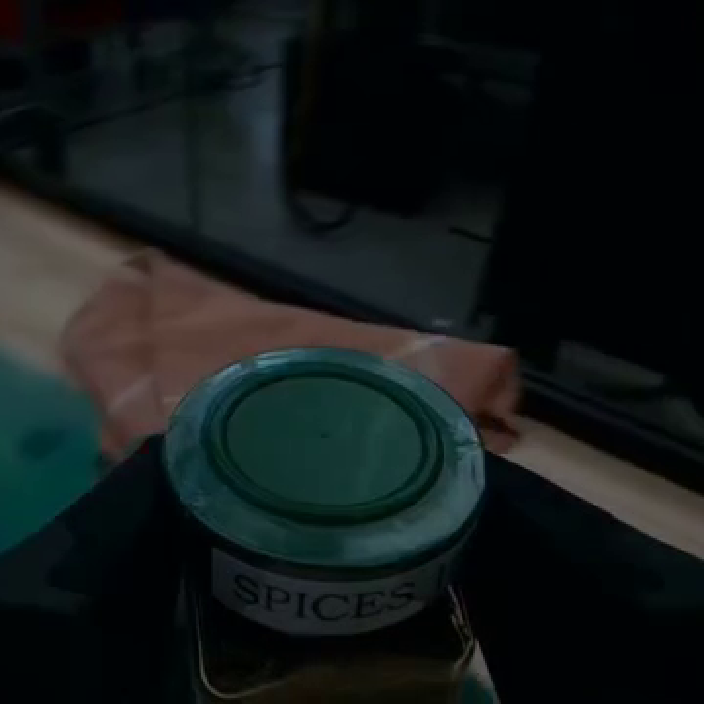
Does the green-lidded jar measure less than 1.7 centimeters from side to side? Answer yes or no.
no
